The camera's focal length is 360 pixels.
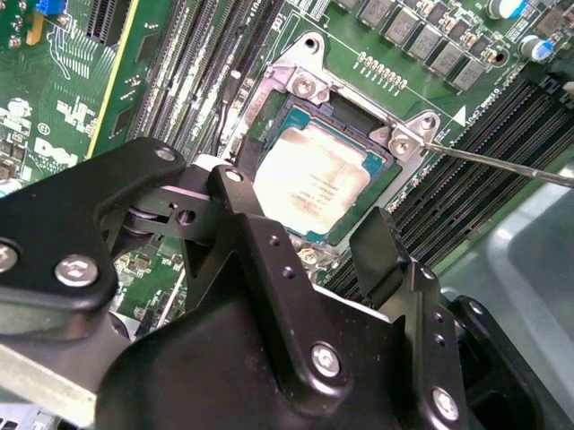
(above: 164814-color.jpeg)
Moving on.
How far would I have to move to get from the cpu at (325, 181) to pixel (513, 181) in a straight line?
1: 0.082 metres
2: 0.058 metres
1
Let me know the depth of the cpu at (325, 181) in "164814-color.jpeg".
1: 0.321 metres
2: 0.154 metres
2
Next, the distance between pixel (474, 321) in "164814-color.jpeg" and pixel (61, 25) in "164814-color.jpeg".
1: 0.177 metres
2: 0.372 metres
1
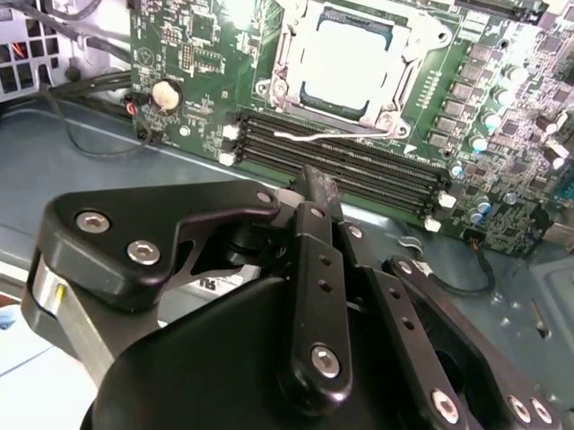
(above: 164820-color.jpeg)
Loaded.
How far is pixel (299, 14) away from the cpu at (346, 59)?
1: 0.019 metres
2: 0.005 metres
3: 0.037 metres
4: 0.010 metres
3
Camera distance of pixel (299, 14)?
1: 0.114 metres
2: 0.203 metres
2
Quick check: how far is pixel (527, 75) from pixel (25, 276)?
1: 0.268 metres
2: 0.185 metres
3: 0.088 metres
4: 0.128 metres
1
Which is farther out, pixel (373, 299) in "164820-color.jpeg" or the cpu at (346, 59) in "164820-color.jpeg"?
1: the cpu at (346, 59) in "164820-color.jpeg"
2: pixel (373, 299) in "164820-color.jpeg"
1
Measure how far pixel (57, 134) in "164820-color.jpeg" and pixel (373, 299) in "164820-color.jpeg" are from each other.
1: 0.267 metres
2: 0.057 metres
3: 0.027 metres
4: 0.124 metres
1
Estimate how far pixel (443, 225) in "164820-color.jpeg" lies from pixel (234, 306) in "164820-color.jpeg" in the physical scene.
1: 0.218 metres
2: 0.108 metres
1
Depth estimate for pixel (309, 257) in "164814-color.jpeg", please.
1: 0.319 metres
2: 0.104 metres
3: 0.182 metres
3
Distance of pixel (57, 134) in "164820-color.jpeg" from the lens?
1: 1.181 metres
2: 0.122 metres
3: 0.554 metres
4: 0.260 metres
4
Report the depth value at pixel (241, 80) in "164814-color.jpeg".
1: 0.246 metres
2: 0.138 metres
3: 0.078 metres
2
